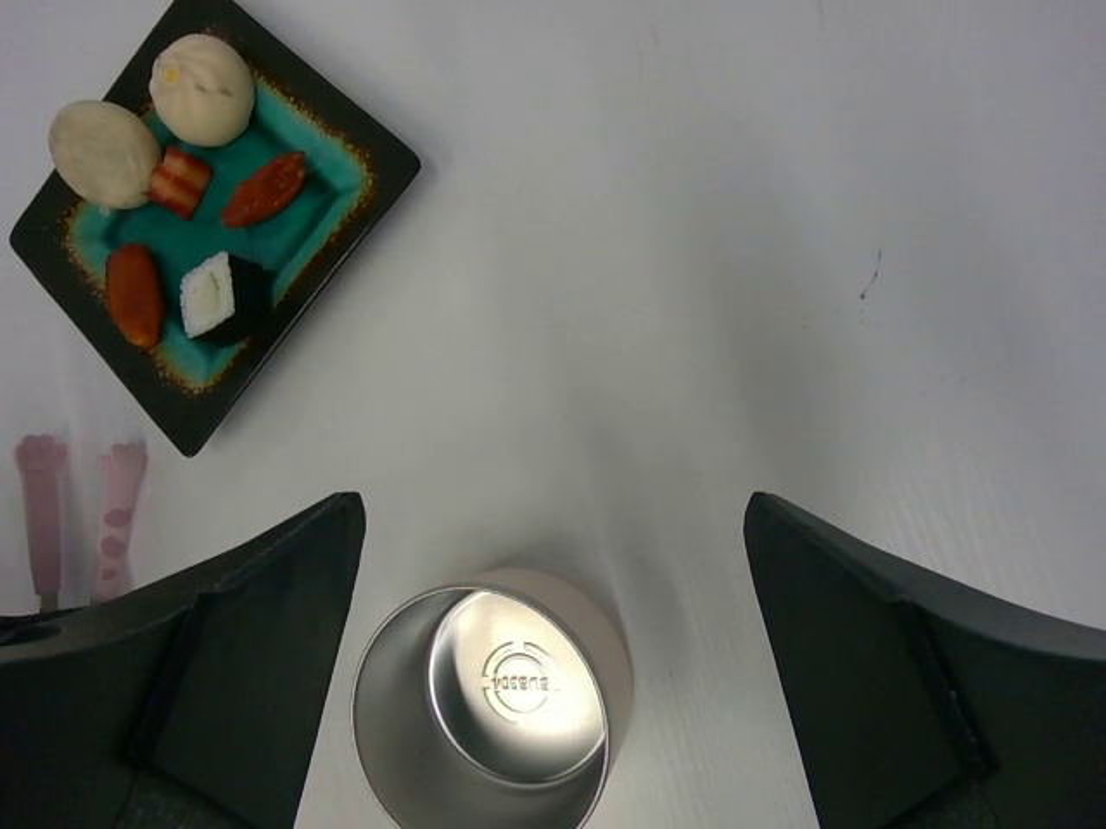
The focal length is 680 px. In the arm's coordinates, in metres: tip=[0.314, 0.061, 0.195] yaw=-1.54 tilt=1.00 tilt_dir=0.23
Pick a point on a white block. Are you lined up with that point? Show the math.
White block: at (218, 292)
Where the gripper would land, going straight down: (670, 499)
Offset right in the picture ≈ -0.229 m
Offset up in the picture ≈ 0.111 m
Picture right, in the arm's axes = (cos(yaw), sin(yaw)) = (cos(-1.54), sin(-1.54)) = (0.031, -1.000)
Picture up, in the arm's axes = (-sin(yaw), cos(yaw)) = (1.000, 0.031)
Move = offset right × picture right + offset up × picture up = -0.229 × (0.031, -1.000) + 0.111 × (1.000, 0.031) = (0.104, 0.232) m
New position = tip + move = (0.314, 0.061) + (0.104, 0.232) = (0.418, 0.293) m
Distance to move = √(0.104² + 0.232²) = 0.254 m
Lined up (within 0.02 m)? 0.254 ≥ 0.02, so no
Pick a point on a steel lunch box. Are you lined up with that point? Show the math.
Steel lunch box: at (493, 707)
Where the gripper would land, going straight down: (670, 499)
Offset right in the picture ≈ -0.090 m
Offset up in the picture ≈ -0.102 m
Picture right, in the arm's axes = (cos(yaw), sin(yaw)) = (cos(-1.54), sin(-1.54)) = (0.031, -1.000)
Picture up, in the arm's axes = (-sin(yaw), cos(yaw)) = (1.000, 0.031)
Move = offset right × picture right + offset up × picture up = -0.090 × (0.031, -1.000) + (-0.102) × (1.000, 0.031) = (-0.105, 0.087) m
New position = tip + move = (0.314, 0.061) + (-0.105, 0.087) = (0.209, 0.148) m
Distance to move = √((-0.105)² + 0.087²) = 0.136 m
Lined up (within 0.02 m)? 0.136 ≥ 0.02, so no
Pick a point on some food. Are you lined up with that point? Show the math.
Food: at (203, 87)
Where the gripper would land, going straight down: (670, 499)
Offset right in the picture ≈ -0.239 m
Offset up in the picture ≈ 0.224 m
Picture right, in the arm's axes = (cos(yaw), sin(yaw)) = (cos(-1.54), sin(-1.54)) = (0.031, -1.000)
Picture up, in the arm's axes = (-sin(yaw), cos(yaw)) = (1.000, 0.031)
Move = offset right × picture right + offset up × picture up = -0.239 × (0.031, -1.000) + 0.224 × (1.000, 0.031) = (0.217, 0.246) m
New position = tip + move = (0.314, 0.061) + (0.217, 0.246) = (0.531, 0.307) m
Distance to move = √(0.217² + 0.246²) = 0.328 m
Lined up (within 0.02 m)? 0.328 ≥ 0.02, so no
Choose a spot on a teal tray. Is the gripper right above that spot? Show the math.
Teal tray: at (372, 149)
Where the gripper would land, going straight down: (670, 499)
Offset right in the picture ≈ -0.148 m
Offset up in the picture ≈ 0.186 m
Picture right, in the arm's axes = (cos(yaw), sin(yaw)) = (cos(-1.54), sin(-1.54)) = (0.031, -1.000)
Picture up, in the arm's axes = (-sin(yaw), cos(yaw)) = (1.000, 0.031)
Move = offset right × picture right + offset up × picture up = -0.148 × (0.031, -1.000) + 0.186 × (1.000, 0.031) = (0.181, 0.154) m
New position = tip + move = (0.314, 0.061) + (0.181, 0.154) = (0.495, 0.215) m
Distance to move = √(0.181² + 0.154²) = 0.238 m
Lined up (within 0.02 m)? 0.238 ≥ 0.02, so no
